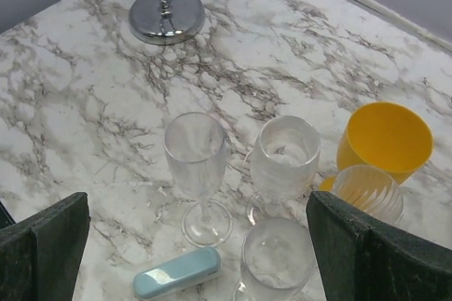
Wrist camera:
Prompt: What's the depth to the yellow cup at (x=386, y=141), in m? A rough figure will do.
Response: 0.39

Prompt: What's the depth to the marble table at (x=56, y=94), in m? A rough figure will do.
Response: 0.62

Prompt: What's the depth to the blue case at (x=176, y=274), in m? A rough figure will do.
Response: 0.42

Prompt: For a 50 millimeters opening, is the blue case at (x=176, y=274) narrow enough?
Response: Yes.

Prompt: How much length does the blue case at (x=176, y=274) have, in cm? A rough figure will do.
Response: 11

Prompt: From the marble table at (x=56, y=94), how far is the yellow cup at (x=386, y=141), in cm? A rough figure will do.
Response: 51

